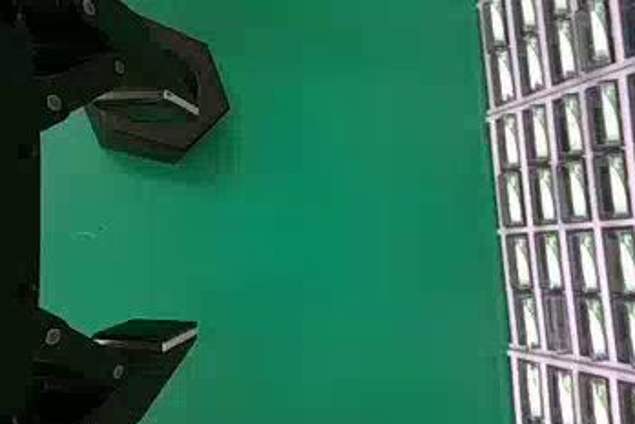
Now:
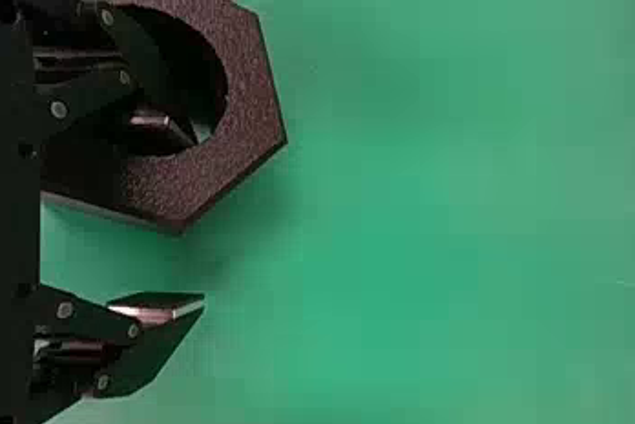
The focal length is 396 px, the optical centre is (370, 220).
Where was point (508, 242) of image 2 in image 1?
[376, 156]
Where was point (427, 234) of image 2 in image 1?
[321, 158]
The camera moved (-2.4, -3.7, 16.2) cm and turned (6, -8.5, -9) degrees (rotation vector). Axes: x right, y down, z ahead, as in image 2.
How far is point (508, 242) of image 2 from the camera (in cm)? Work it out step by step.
Same point in image 1: (376, 156)
Lens distortion: small
With the camera's turn undone = (376, 156) rotated by (-6, 8.5, 9) degrees = (442, 204)
Shift in x = 442 - 508 = -66 px
Pixels from centre = 442 - 370 = 72 px
Depth = (focal length × move right - pixels from centre × move ahead) / shift = (396 × (-2.4) - 72 × 16.2) / (-66) = (-950.4 - 1166.4) / (-66) = -2116.8 / (-66) = 32.1 cm
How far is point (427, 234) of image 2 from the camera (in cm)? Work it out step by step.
Same point in image 1: (321, 158)
Lens distortion: small
With the camera's turn undone = (321, 158) rotated by (-6, 8.5, 9) degrees = (387, 198)
Shift in x = 387 - 427 = -40 px
Pixels from centre = 387 - 370 = 17 px
Depth = (focal length × move right - pixels from centre × move ahead) / shift = (396 × (-2.4) - 17 × 16.2) / (-40) = (-950.4 - 275.4) / (-40) = -1225.8 / (-40) = 30.6 cm
